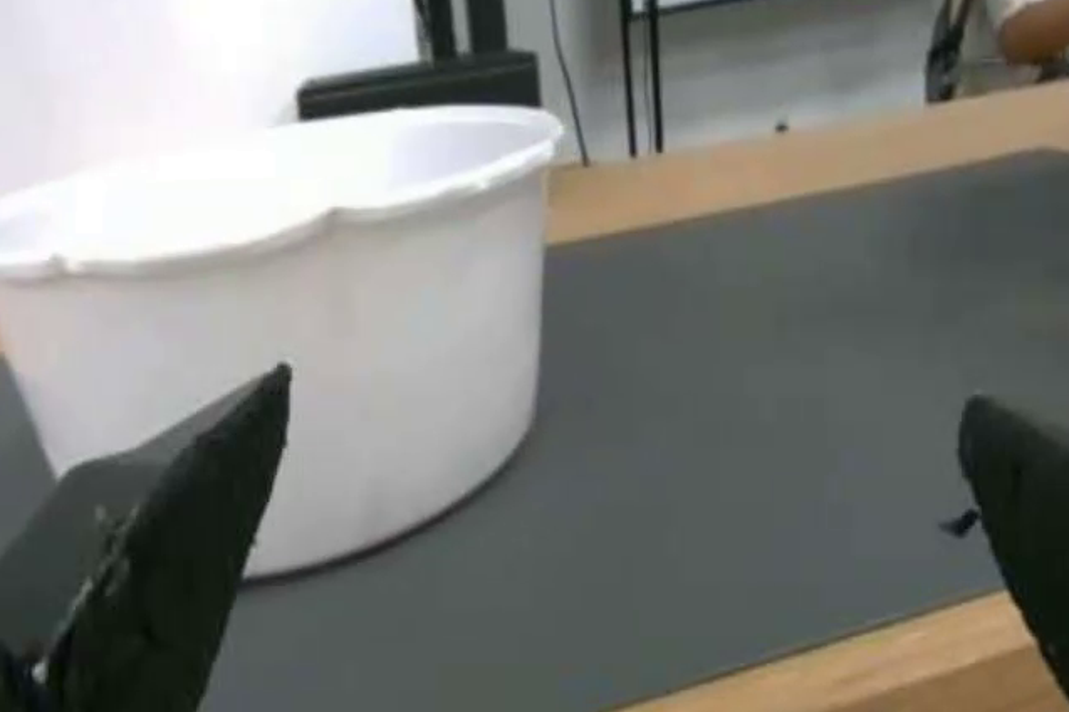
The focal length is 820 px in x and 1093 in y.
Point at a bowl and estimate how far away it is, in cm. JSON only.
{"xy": [289, 291], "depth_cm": 24.7}
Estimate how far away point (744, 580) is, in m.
0.260
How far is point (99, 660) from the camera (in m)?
0.076
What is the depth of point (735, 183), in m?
0.697
